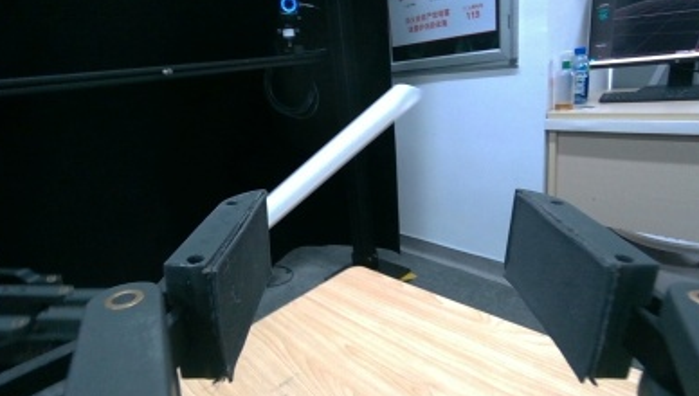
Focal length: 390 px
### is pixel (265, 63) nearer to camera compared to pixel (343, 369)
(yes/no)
no

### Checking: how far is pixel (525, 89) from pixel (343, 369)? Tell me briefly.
About 1.28 meters apart.

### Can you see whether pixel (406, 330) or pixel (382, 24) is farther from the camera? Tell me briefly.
Pixel (382, 24).

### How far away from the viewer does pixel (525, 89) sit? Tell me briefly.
Somewhere near 1.42 meters.

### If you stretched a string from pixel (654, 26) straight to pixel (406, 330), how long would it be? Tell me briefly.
Somewhere around 1.57 meters.

